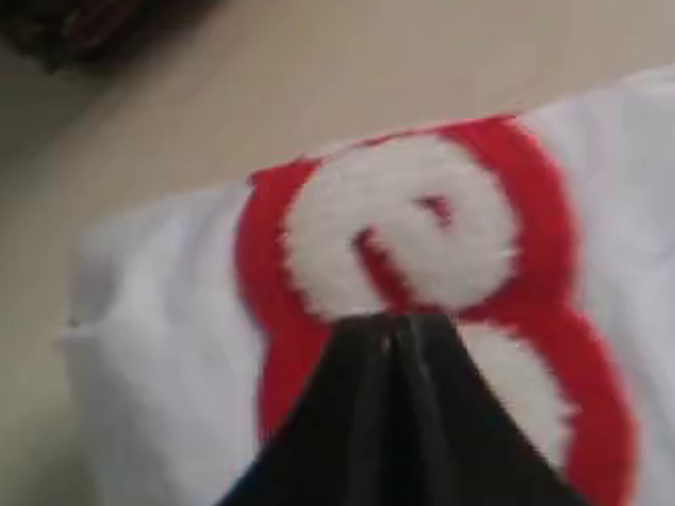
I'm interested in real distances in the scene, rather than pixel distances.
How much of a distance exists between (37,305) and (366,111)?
0.336ft

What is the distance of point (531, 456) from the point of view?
8.7 cm

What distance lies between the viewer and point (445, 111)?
263mm

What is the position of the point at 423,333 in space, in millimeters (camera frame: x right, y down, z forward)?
(9, 9, 111)

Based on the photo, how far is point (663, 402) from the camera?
17.8 centimetres

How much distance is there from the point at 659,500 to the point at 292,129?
0.14 metres

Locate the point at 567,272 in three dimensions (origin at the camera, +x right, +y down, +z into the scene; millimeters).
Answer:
(42, 4, 185)

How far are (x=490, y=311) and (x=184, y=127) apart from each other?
12.8 centimetres

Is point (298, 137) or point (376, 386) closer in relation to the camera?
point (376, 386)

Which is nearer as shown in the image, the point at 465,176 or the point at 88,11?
the point at 465,176

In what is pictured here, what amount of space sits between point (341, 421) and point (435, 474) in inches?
0.45

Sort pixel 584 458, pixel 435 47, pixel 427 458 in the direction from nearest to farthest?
pixel 427 458 → pixel 584 458 → pixel 435 47

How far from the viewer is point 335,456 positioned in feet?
0.29

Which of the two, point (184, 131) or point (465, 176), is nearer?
point (465, 176)

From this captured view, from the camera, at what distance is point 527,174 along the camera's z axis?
0.625 ft

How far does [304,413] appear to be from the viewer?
0.10m

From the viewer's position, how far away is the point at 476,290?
0.19m

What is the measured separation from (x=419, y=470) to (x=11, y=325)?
0.694 feet

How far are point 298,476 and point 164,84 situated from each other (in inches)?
8.56

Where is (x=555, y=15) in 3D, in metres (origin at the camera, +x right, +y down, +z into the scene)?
(0.059, -0.063, 0.262)

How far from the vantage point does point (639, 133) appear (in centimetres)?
19.8

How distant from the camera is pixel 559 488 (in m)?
0.08

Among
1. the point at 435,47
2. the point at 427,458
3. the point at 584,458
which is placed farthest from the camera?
the point at 435,47
